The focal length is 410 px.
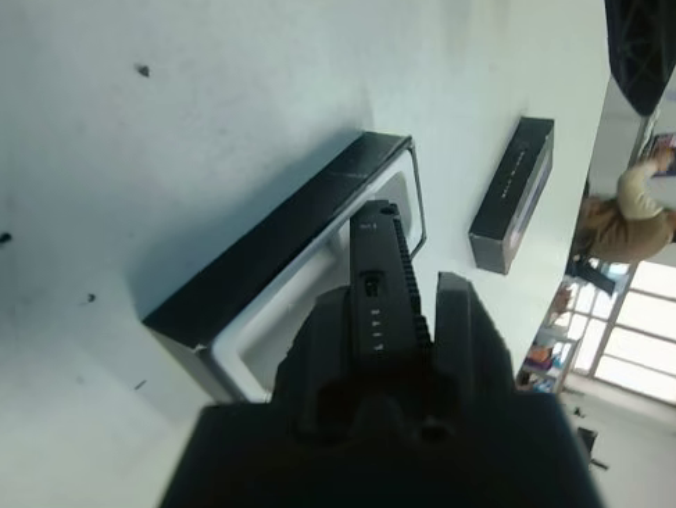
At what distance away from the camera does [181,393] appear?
0.126m

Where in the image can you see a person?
[635, 218]

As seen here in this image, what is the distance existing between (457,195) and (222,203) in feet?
0.576

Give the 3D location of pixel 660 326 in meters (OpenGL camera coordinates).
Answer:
(3.521, -0.774, -4.056)

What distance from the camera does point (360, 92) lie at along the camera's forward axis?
0.516 ft

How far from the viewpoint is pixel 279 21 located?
0.123m

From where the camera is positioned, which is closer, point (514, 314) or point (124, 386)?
point (124, 386)

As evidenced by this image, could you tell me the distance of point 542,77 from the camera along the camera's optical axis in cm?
33.9

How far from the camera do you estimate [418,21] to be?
0.175 m

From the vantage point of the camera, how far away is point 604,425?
14.193 ft

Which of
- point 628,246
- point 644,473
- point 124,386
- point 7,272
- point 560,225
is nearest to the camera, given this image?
point 7,272

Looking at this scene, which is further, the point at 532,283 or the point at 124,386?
the point at 532,283

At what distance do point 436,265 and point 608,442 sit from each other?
532.0cm

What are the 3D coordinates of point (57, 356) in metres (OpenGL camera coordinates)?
(-0.061, -0.023, -0.097)

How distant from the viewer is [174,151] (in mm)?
108

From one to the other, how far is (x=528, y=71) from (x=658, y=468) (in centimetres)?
531.2

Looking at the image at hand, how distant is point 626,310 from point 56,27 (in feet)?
17.448

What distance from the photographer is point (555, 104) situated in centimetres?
40.5
